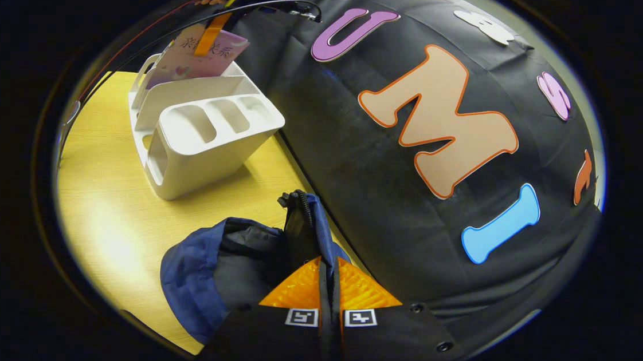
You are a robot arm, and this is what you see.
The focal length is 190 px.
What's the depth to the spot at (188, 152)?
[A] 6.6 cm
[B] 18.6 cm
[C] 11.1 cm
B

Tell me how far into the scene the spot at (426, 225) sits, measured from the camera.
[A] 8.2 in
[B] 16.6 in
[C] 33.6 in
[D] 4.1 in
B

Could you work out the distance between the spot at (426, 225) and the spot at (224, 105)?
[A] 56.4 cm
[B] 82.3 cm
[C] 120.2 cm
A

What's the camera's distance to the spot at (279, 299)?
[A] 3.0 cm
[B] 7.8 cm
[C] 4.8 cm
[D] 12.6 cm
B

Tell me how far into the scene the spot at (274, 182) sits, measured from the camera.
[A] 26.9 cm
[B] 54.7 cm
B

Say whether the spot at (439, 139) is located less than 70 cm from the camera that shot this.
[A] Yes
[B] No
A

